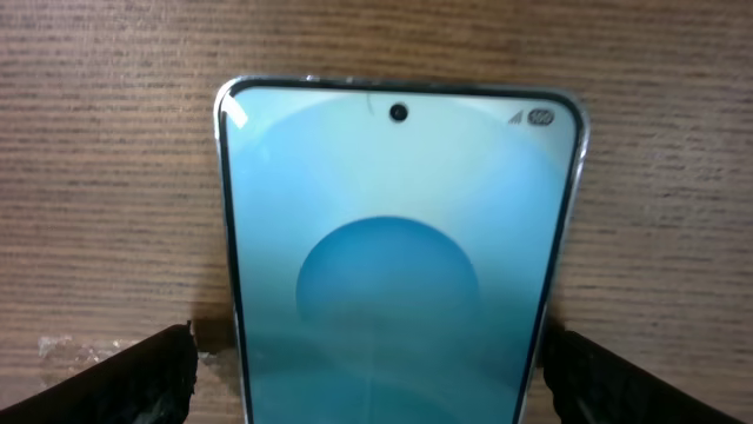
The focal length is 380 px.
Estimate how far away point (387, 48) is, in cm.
7.7
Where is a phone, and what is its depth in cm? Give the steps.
Location: (398, 183)
Edge pixels: (228, 250), (557, 250)
Size in pixels = 557 - 228 = 329 px
True size ≈ 7.4 cm
Distance = focal length * true size / size in pixels = 380 * 7.4 / 329 = 8.5 cm
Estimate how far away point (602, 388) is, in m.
0.08
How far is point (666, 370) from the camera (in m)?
0.10
